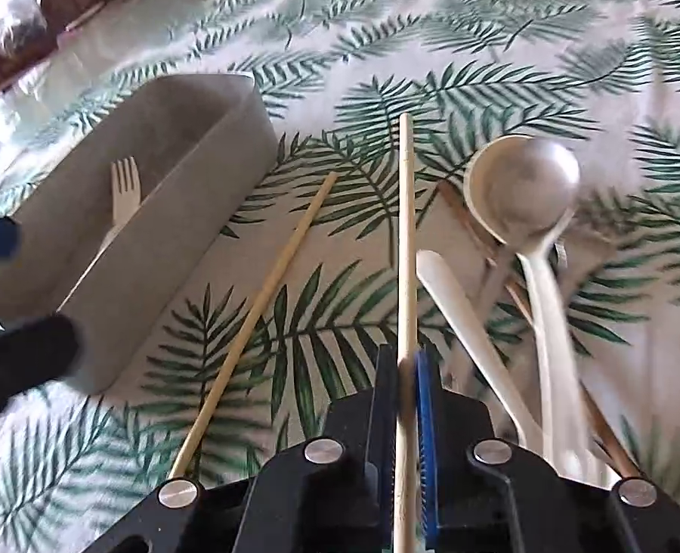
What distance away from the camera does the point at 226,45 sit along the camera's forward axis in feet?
1.51

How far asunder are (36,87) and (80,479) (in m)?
0.71

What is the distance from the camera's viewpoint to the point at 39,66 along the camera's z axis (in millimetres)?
723

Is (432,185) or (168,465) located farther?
(432,185)

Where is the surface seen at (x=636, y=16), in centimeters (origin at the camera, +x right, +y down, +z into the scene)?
(29.1, -26.1, 34.3)

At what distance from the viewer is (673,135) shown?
23.3cm

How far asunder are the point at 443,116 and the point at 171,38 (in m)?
0.44

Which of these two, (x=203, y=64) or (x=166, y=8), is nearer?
(x=203, y=64)

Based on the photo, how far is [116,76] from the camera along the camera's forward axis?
50.3cm

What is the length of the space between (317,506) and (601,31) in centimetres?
43.6

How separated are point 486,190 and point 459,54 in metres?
0.18

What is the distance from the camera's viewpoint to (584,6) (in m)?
0.37

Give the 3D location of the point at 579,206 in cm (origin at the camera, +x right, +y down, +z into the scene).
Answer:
(12.4, -3.5, 21.8)

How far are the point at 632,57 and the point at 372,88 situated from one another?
220 mm

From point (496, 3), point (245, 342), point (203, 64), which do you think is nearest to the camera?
point (245, 342)

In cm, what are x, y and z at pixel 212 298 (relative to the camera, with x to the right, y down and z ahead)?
(-6.7, 1.2, 23.8)

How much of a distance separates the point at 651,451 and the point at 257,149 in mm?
260

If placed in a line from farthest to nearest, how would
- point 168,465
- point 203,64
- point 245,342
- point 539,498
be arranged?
point 203,64 → point 245,342 → point 168,465 → point 539,498

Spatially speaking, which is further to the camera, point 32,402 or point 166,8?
point 166,8

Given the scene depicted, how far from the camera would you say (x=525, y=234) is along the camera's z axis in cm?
20.4

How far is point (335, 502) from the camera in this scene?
7.5 centimetres

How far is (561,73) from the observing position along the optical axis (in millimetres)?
296

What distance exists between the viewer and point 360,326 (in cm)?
20.7
